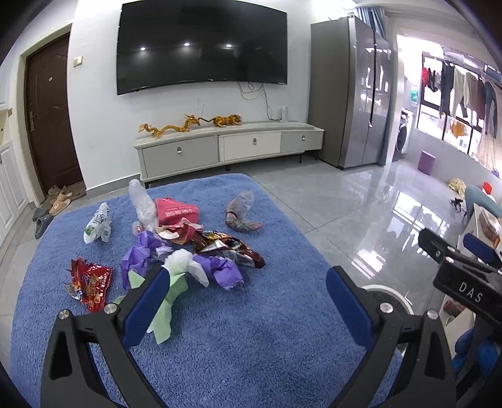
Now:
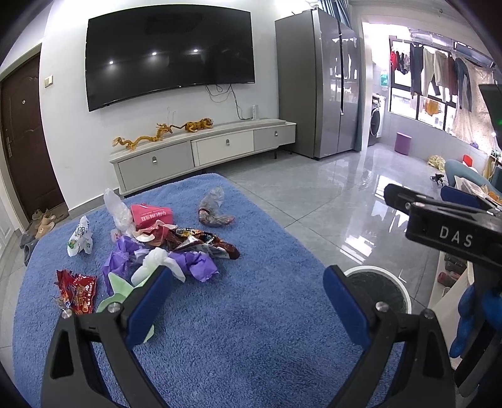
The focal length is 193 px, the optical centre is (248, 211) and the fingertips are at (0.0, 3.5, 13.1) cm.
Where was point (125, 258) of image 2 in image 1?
[147, 254]
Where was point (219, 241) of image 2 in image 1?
[246, 248]
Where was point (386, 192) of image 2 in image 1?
[421, 237]
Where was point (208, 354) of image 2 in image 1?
[223, 362]
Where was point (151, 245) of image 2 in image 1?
[174, 242]
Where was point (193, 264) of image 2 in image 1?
[218, 270]
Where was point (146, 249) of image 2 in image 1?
[168, 247]
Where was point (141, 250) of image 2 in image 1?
[163, 248]
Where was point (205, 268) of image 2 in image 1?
[230, 276]
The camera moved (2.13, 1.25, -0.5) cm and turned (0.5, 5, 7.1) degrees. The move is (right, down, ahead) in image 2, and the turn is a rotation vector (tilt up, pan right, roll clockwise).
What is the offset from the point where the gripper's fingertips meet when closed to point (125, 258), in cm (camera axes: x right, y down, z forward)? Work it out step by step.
In image 1: (147, 254)
Lens distortion: too large to triangulate
Depth ~ 21.7 cm
Right of the camera ~ -16.6 cm
Down from the camera ~ 6.3 cm
From the fingertips = (right, down, depth) - fingertips = (-16.6, 6.3, 21.7) - (0.0, 3.5, 13.1) = (-16.6, 2.8, 8.6) cm
Would the fingertips close on that exact spot? no
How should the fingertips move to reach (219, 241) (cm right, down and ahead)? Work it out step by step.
In image 1: (246, 248)
Lens distortion: small
With the camera's turn undone = (246, 248) rotated by (-0.5, -5, -7.1) degrees = (234, 251)
Shift in x = 234 - 219 = 15 px
Pixels from centre = 234 - 248 = -14 px
Depth = (focal length * move right - pixels from centre * move ahead) / shift = (193 * 2.13 - (-14) * (-0.5)) / 15 = (411.09 - 7) / 15 = 404.09 / 15 = 26.9 cm
Right of the camera = (x - centre x) * depth / focal length = (219 - 248) * 26.9 / 193 = -4.0 cm
Down from the camera = (y - centre y) * depth / focal length = (241 - 211) * 26.9 / 193 = 4.2 cm
From the fingertips = (right, down, depth) - fingertips = (-4.0, 4.2, 26.9) - (0.0, 3.5, 13.1) = (-4.0, 0.7, 13.8) cm
Would the fingertips close on that exact spot? no
